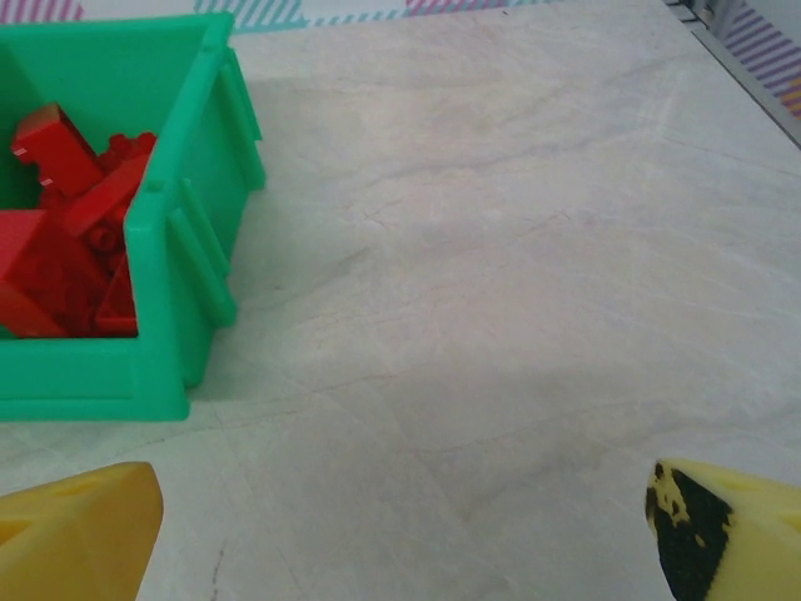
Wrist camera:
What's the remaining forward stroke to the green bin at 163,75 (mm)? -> 199
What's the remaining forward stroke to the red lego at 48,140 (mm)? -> 163
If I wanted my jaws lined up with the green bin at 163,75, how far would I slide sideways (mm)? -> left: 118
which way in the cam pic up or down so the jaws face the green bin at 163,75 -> up
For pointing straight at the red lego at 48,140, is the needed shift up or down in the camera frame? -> up
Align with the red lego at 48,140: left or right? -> left
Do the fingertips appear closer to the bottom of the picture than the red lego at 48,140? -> yes
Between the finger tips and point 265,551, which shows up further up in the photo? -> the finger tips
